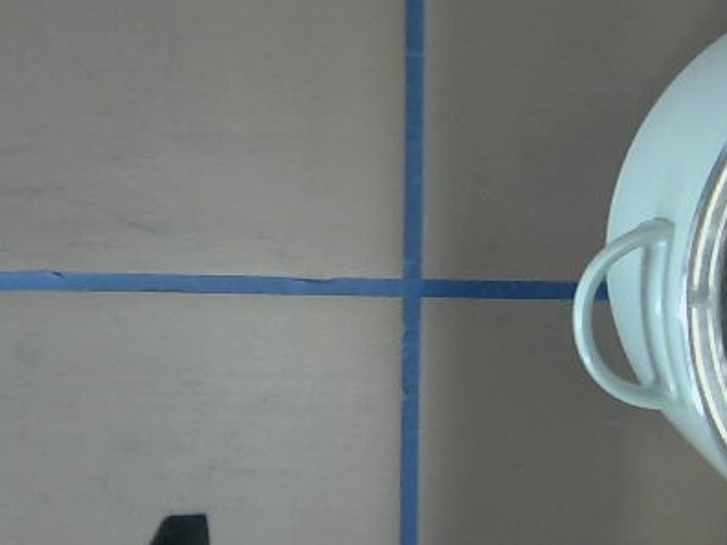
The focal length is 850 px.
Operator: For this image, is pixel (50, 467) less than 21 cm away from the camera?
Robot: No
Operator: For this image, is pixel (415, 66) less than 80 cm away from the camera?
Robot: Yes
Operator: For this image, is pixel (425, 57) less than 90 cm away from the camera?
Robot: Yes
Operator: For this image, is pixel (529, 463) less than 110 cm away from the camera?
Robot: Yes
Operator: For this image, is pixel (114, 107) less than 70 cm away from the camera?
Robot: Yes
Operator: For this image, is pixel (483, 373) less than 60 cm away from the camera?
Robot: Yes
